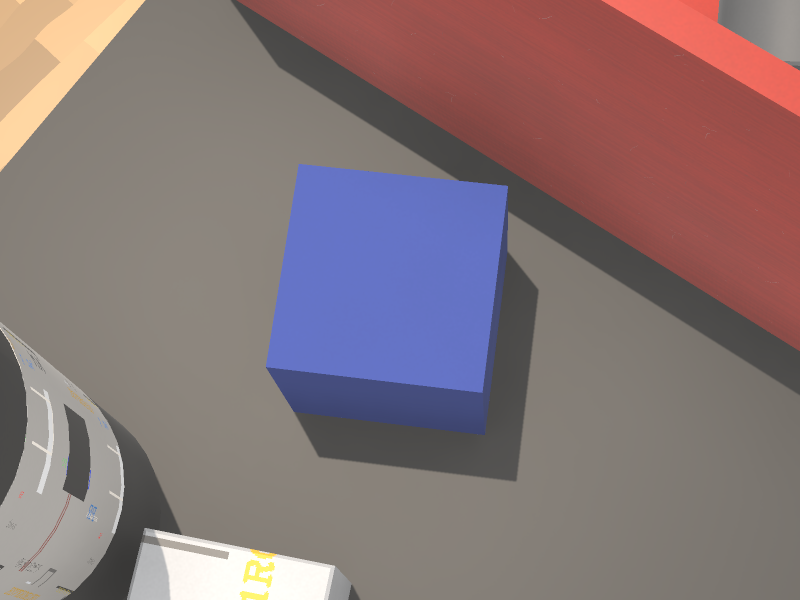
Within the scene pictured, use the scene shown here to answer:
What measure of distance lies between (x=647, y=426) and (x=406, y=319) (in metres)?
0.077

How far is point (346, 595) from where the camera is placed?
378 mm

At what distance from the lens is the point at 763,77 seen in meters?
0.287

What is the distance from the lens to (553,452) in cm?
39.1

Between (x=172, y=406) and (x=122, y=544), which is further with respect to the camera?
(x=172, y=406)

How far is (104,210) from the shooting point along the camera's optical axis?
16.41 inches

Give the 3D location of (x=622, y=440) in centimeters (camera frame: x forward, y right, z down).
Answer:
(39.1, 5.6, 3.5)

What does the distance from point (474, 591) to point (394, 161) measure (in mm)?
115

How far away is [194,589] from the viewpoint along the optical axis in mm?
347

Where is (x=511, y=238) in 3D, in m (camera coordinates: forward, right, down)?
(0.407, 0.029, -0.016)

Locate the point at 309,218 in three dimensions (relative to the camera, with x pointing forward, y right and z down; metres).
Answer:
(0.360, -0.021, -0.019)

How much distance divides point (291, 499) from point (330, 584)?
0.163 feet

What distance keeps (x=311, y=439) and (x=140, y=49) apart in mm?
120

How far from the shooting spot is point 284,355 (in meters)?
0.351

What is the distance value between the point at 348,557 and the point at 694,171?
5.11 inches

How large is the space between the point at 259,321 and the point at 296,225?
5.3 centimetres

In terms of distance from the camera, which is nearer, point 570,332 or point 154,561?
point 154,561

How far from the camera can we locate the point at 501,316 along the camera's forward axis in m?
0.402

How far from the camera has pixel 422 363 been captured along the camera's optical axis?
349 millimetres

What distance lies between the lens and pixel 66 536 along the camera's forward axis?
32.0 centimetres

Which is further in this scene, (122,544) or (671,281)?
(671,281)
